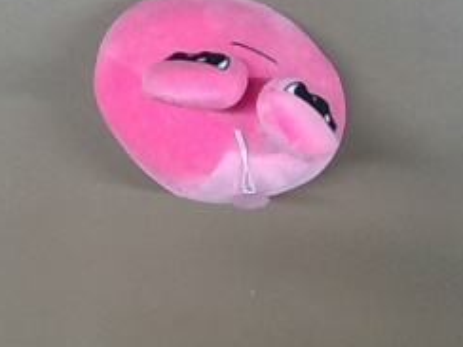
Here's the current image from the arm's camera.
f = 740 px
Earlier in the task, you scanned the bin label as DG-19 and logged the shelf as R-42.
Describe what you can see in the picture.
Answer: There is a rounded pink soft toy with black-and-white eye-like details, two raised padded parts and a white loop, lying on a bare greyish-brown surface.
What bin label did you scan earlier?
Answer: DG-19
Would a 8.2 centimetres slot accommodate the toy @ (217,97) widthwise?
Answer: no
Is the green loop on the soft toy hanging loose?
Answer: The loop is white, not green.
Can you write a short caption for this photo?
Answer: A round pink plush toy rests on a plain, dull brownish-grey surface.
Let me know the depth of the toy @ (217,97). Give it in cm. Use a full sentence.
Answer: The toy @ (217,97) appears at a camera distance of 42.8 centimetres.
